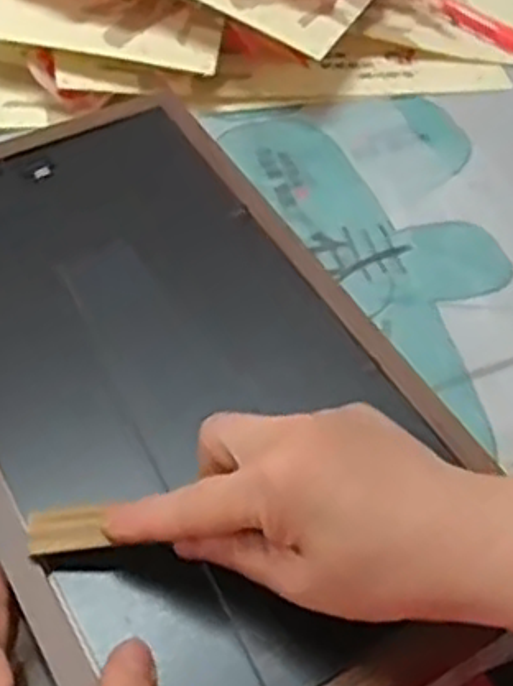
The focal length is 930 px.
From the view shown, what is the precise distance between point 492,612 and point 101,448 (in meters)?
0.180

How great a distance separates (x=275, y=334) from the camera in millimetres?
447

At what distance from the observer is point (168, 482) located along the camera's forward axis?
0.402 m

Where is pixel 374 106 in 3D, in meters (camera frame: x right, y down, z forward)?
(0.082, -0.165, 0.639)

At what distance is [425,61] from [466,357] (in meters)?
0.276

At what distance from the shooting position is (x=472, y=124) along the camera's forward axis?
0.637 metres

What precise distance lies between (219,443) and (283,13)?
36.0cm

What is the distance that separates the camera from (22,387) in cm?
42.9

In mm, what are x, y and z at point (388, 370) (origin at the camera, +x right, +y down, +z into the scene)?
(62, 12, 438)

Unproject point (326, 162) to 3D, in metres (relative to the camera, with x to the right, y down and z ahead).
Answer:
(0.045, -0.118, 0.596)

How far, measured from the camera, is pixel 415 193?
1.937 ft

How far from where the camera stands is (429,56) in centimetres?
68.0

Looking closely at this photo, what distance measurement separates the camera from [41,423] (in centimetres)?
42.1

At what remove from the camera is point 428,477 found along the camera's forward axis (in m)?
0.334

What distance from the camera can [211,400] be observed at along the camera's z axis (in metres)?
0.426

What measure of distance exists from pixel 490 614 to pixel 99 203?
0.279 meters

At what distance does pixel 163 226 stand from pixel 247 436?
15.6cm

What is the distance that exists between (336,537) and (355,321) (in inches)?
6.08
